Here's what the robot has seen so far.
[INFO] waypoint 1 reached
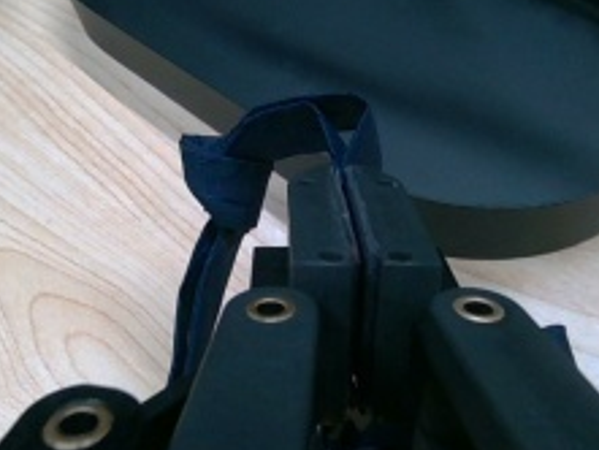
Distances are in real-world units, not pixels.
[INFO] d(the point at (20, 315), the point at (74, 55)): 0.134 m
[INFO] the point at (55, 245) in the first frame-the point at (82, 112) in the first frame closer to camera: the point at (55, 245) in the first frame
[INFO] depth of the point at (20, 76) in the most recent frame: 0.267 m
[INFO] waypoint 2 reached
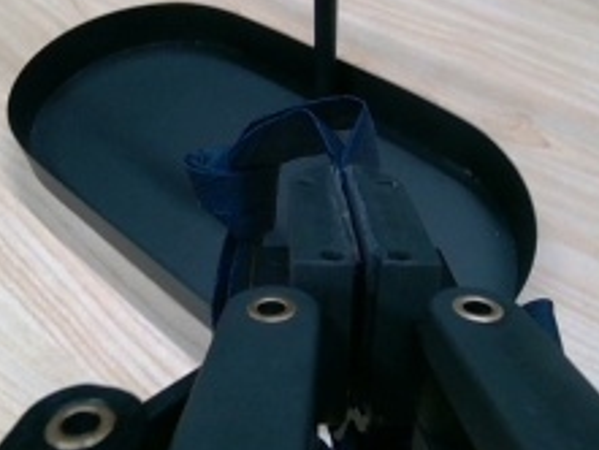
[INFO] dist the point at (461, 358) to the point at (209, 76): 0.323 m
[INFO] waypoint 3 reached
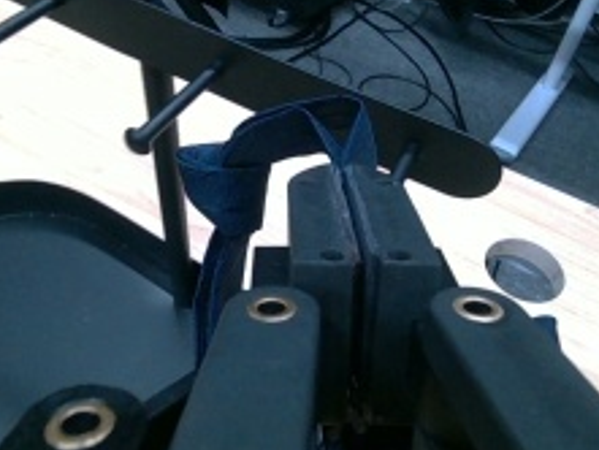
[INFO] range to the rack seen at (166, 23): 0.182 m
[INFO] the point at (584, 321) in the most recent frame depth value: 0.353 m
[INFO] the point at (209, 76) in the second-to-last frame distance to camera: 0.361 m
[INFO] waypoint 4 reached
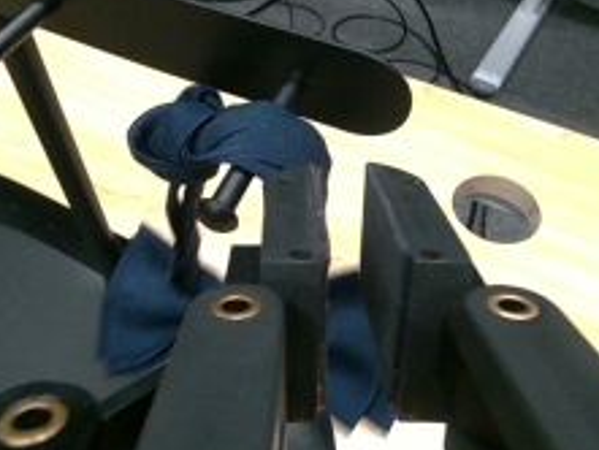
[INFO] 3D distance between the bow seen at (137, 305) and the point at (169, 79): 0.185 m
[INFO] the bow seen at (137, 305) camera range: 0.271 m
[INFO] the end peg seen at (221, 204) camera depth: 0.091 m
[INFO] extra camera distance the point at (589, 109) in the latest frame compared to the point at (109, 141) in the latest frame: 0.960 m
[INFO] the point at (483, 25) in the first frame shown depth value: 0.249 m
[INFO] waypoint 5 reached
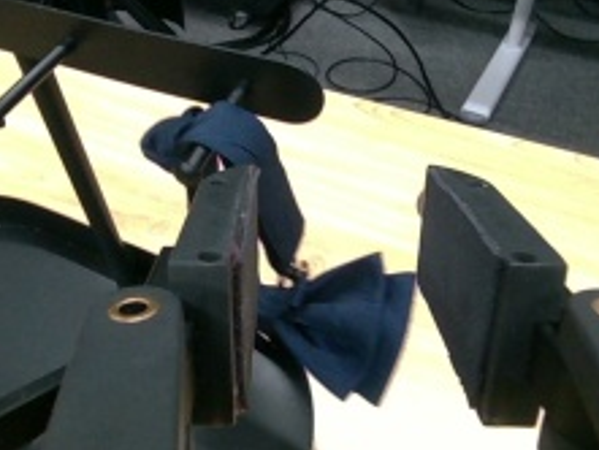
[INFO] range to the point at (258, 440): 0.288 m
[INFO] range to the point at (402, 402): 0.302 m
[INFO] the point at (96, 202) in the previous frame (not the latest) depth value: 0.244 m
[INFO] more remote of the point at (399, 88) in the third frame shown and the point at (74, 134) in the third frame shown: the point at (399, 88) in the third frame shown
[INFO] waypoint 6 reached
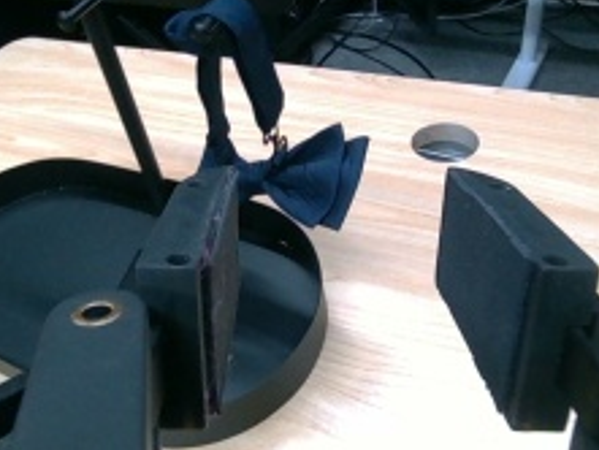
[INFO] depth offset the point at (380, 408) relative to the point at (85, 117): -0.245 m
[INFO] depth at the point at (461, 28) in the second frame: 0.392 m
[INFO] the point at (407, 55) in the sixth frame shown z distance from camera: 1.753 m
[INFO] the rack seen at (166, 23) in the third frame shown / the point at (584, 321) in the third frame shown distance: 0.296 m
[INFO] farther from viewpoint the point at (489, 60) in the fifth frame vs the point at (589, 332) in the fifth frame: the point at (489, 60) in the fifth frame
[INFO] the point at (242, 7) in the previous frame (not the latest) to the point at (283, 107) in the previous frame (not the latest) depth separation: 1.428 m
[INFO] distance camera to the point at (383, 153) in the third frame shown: 0.173 m
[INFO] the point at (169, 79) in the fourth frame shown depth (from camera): 0.397 m
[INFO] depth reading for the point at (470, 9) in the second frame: 0.408 m
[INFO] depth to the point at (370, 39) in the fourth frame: 1.450 m
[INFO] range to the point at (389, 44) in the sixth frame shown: 1.815 m
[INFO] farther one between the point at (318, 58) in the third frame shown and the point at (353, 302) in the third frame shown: the point at (318, 58) in the third frame shown
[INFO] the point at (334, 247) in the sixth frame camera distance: 0.380 m
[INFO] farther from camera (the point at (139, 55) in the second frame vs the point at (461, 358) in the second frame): the point at (139, 55) in the second frame
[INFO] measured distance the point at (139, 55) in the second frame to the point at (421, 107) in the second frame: 0.192 m
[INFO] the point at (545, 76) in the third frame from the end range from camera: 1.384 m
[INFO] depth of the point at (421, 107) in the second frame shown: 0.299 m
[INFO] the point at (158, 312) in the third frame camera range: 0.329 m
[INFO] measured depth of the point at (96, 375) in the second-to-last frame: 0.060 m
